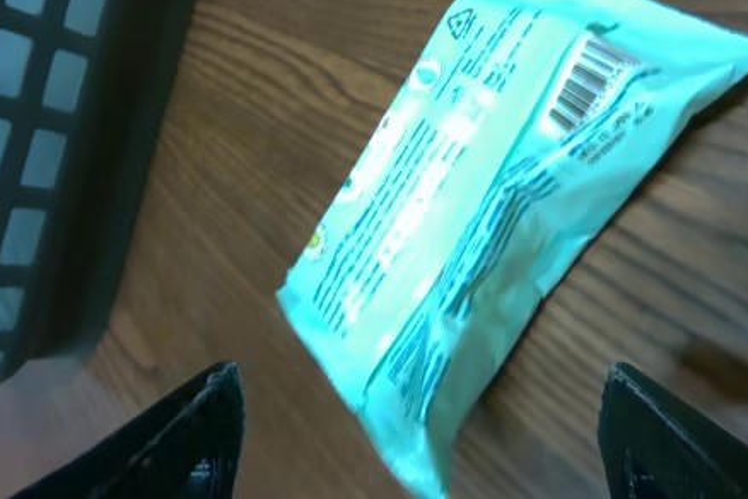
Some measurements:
how far the teal packet at (562, 81) from gripper fingers
No need to be exact.

8 cm

